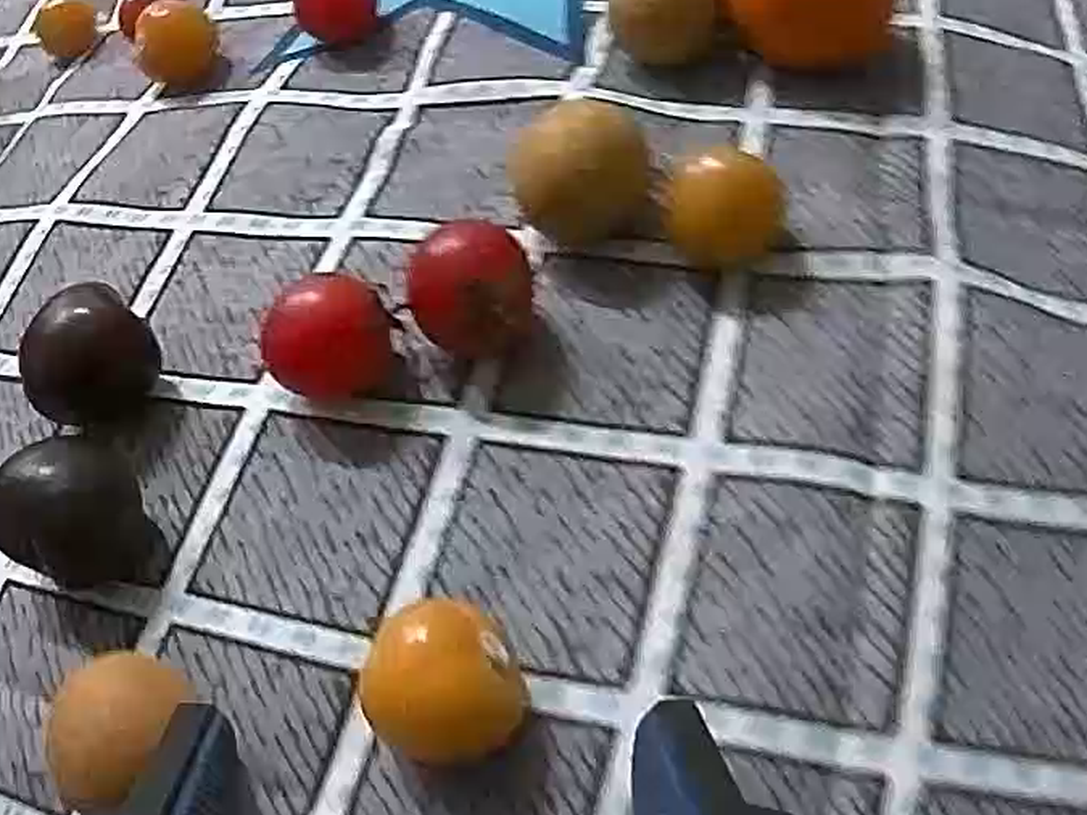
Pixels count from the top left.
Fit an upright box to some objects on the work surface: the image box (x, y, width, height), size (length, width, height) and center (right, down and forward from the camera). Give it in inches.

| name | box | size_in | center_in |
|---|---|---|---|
| yellow cherry tomato | [358, 598, 169, 167] | [0.8, 0.8, 0.7] | [-0.5, 1.5, 5.1] |
| red cherry tomato | [406, 221, 127, 135] | [0.8, 0.6, 0.8] | [-0.5, -0.7, 6.5] |
| brown round fruit | [662, 145, 124, 124] | [0.8, 0.6, 0.7] | [1.3, -1.3, 6.8] |
| red cherry tomato | [259, 274, 136, 127] | [0.8, 0.6, 0.7] | [-1.4, -0.4, 6.6] |
| brown round fruit | [507, 98, 144, 147] | [1.0, 0.8, 0.8] | [0.3, -1.6, 7.0] |

